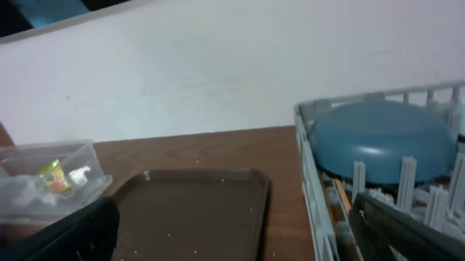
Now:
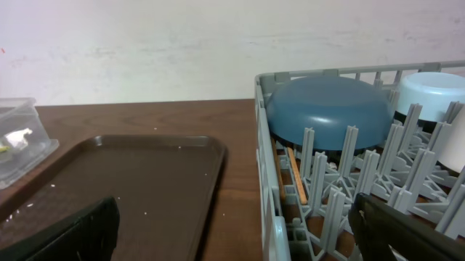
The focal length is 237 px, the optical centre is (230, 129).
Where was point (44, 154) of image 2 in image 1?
[101, 189]
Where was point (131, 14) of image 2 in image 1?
[172, 56]
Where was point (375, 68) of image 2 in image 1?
[424, 87]
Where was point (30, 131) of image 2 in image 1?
[89, 168]
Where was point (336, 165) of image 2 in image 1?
[394, 198]
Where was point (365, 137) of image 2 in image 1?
[425, 168]
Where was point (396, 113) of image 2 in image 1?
[460, 137]
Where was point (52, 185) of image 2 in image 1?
hidden
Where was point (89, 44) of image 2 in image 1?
[136, 86]
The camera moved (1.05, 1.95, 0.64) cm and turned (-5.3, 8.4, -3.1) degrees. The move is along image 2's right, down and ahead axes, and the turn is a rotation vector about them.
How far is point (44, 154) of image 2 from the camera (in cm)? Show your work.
In image 1: (101, 189)
Lens distortion: small
Without the rotation = (101, 189) rotated by (5.3, -8.4, 3.1) degrees = (52, 162)
Disparity in x = 52 - 44 = 8 px, too small to triangulate
Estimated depth: about 45.7 cm
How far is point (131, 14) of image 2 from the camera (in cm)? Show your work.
In image 1: (172, 56)
Lens distortion: small
Without the rotation = (172, 56) rotated by (5.3, -8.4, 3.1) degrees = (136, 23)
Disparity in y = 23 - 14 = 9 px, too small to triangulate
Estimated depth: about 55.2 cm
